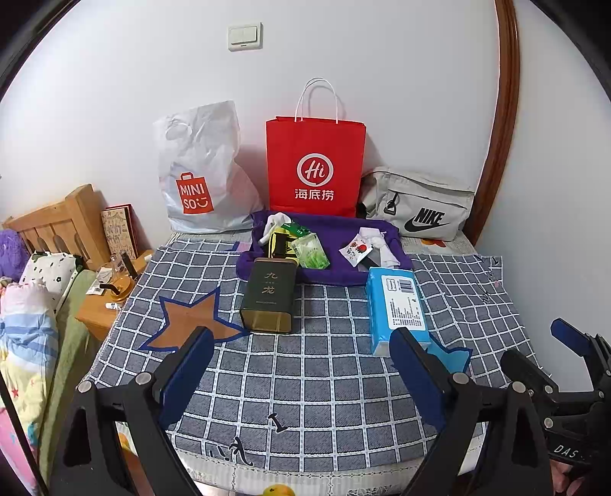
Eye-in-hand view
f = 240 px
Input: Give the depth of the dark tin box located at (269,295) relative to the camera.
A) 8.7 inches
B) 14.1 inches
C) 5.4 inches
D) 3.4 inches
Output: B
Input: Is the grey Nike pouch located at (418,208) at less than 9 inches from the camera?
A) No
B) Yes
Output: A
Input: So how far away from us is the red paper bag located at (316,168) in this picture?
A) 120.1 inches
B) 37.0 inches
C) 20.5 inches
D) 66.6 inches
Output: C
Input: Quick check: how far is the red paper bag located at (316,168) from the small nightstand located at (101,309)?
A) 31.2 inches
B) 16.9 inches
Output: A
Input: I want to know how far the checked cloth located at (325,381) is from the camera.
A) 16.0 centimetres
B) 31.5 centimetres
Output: B
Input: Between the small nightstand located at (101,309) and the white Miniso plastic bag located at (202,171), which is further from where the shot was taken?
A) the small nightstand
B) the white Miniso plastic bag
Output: A
